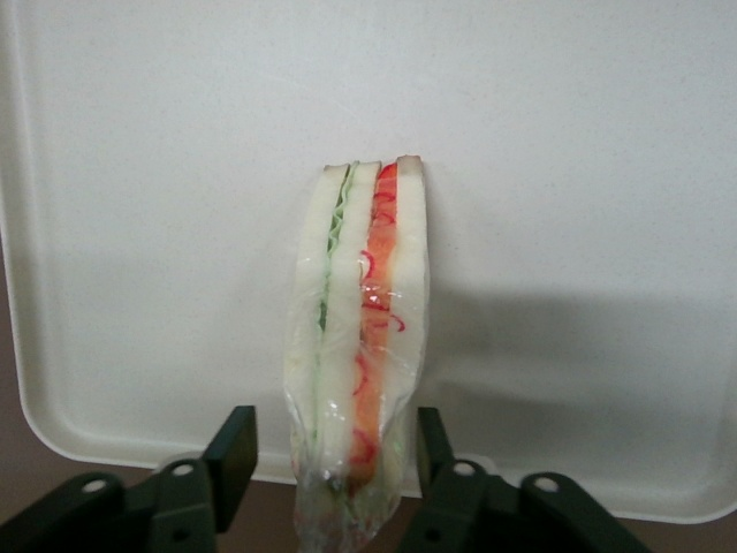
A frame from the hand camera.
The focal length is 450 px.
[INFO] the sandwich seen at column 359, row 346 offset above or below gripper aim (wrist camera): 32 mm up
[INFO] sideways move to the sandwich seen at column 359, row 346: 8 mm right
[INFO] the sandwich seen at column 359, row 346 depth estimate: 152 mm
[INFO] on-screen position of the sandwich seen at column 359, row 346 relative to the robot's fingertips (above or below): above
